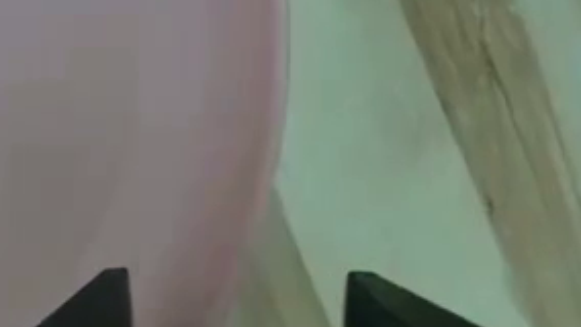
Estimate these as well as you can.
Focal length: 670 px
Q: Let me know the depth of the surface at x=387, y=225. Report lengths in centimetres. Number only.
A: 16.0
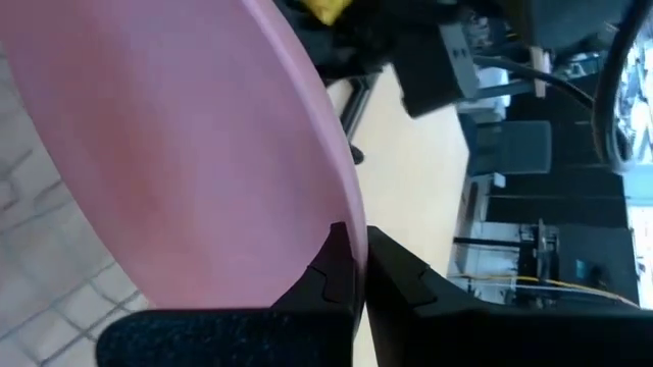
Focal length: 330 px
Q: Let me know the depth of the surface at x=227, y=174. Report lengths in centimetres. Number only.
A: 13.9
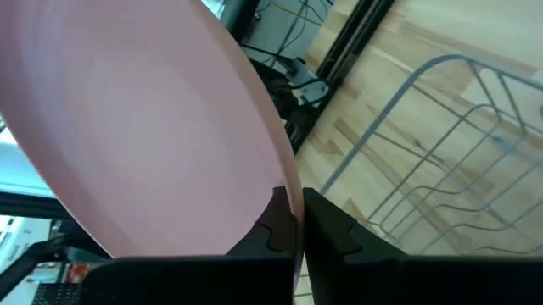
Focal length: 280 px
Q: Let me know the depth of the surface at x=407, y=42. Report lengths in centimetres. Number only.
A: 45.3
